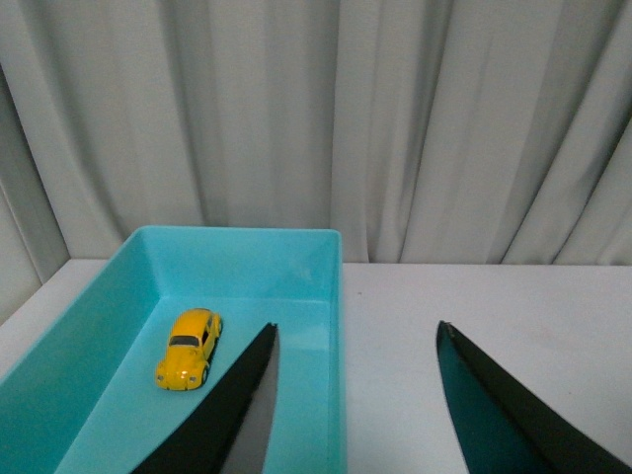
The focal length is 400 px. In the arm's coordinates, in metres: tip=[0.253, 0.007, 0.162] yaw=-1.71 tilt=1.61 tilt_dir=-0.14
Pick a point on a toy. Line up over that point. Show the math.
Toy: at (189, 348)
Spot straight below the gripper: below the image
Offset right in the image ≈ -0.131 m
Offset up in the image ≈ 0.220 m
Image right, in the arm's axes = (cos(yaw), sin(yaw)) = (cos(-1.71), sin(-1.71)) = (-0.139, -0.990)
Image up, in the arm's axes = (-sin(yaw), cos(yaw)) = (0.990, -0.139)
Move = offset right · image right + offset up · image up = -0.131 · (-0.139, -0.990) + 0.220 · (0.990, -0.139) = (0.236, 0.099) m
Goal = tip + move = (0.253, 0.007) + (0.236, 0.099) = (0.489, 0.106) m
Distance to move = √(0.236² + 0.099²) = 0.256 m
Lined up already (within 0.02 m)? 0.256 ≥ 0.02, so no
